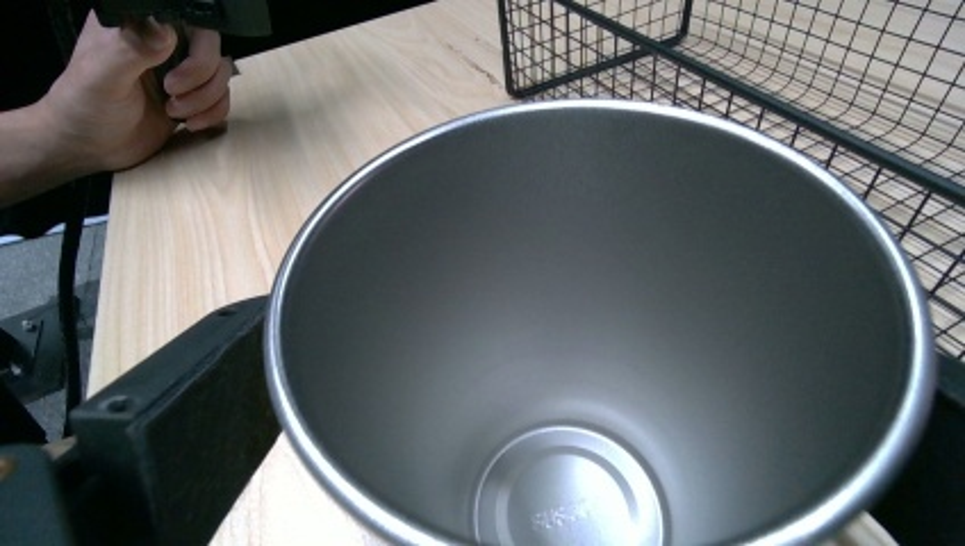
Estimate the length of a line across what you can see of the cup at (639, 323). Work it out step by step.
Real span ≈ 6.6 cm
Edge pixels: (267, 323), (929, 323)
Span in the image = 929 − 267 = 662 px
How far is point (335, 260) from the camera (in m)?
0.09
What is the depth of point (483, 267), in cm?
11.6
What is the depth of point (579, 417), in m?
0.14
